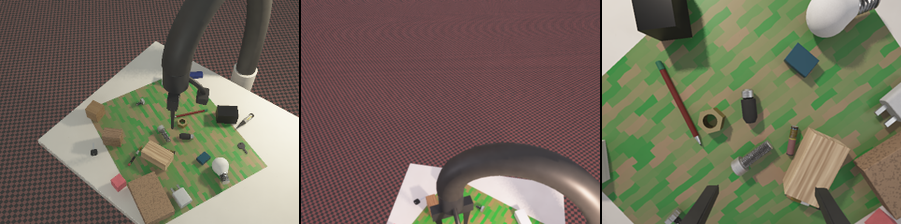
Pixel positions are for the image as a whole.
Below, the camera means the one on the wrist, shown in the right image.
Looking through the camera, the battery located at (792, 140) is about 24.0 cm away.
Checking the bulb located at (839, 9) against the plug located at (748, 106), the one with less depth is the bulb.
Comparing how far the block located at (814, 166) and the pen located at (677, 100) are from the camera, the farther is the pen.
